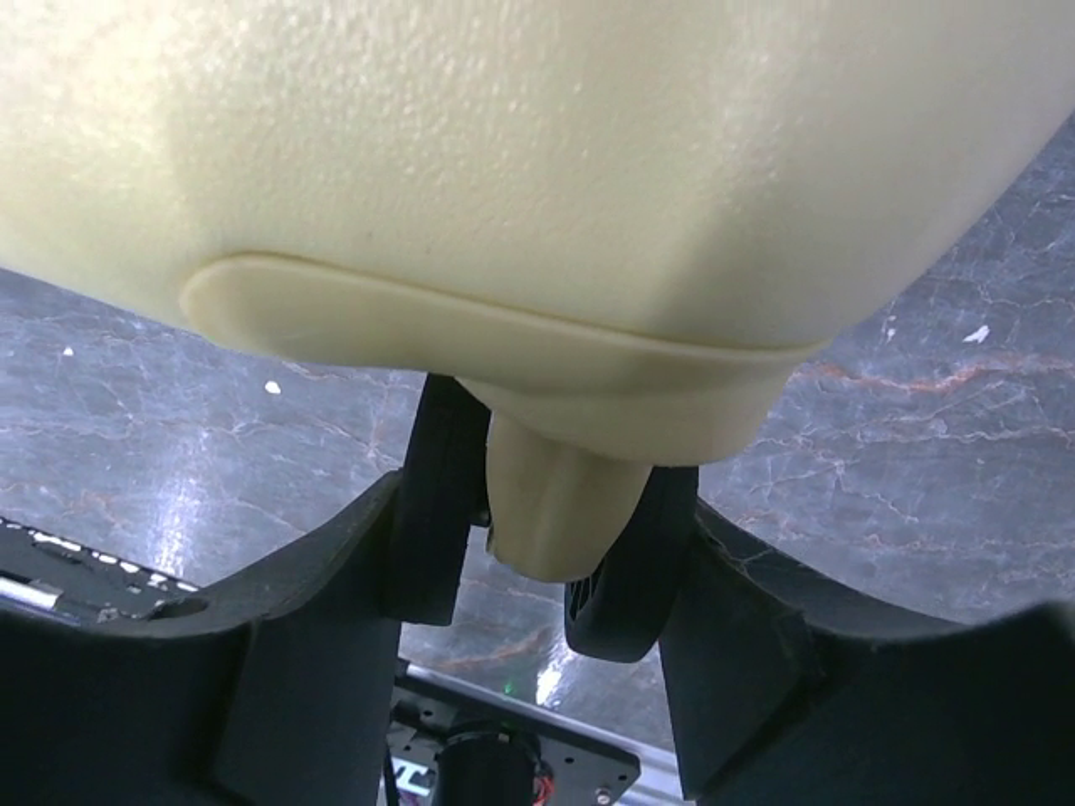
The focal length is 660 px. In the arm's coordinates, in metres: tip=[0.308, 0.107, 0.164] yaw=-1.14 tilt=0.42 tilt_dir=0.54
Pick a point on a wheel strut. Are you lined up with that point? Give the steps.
Wheel strut: pixel (565, 496)
Where the gripper would land: (547, 283)
Offset right in the picture ≈ 0.007 m
Offset up in the picture ≈ 0.025 m (measured parallel to the ground, though from here the point appears below the landing spot)
Picture right, in the arm's axes = (cos(yaw), sin(yaw)) = (cos(-1.14), sin(-1.14)) = (0.418, -0.909)
Picture up, in the arm's axes = (-sin(yaw), cos(yaw)) = (0.909, 0.418)
Move = offset right × picture right + offset up × picture up = 0.007 × (0.418, -0.909) + 0.025 × (0.909, 0.418) = (0.026, 0.004) m
Target = tip + move = (0.308, 0.107) + (0.026, 0.004) = (0.334, 0.111) m
Length of the move = √(0.026² + 0.004²) = 0.026 m
Lined up (within 0.02 m)? 0.026 ≥ 0.02, so no
